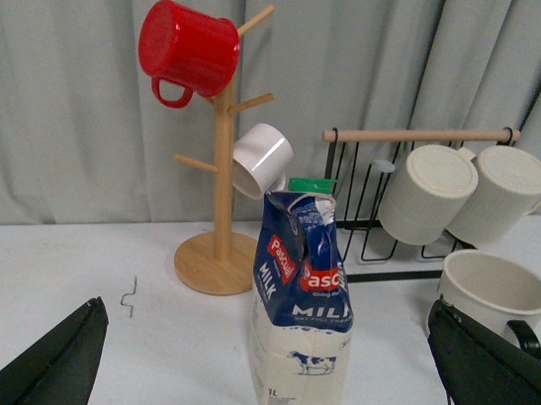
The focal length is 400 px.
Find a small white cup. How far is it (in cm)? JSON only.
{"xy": [262, 153], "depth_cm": 45.5}
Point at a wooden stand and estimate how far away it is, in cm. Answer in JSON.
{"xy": [212, 262], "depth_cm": 50.9}
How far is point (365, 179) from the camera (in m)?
0.56
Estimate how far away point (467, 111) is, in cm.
52.3
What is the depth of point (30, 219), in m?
0.59
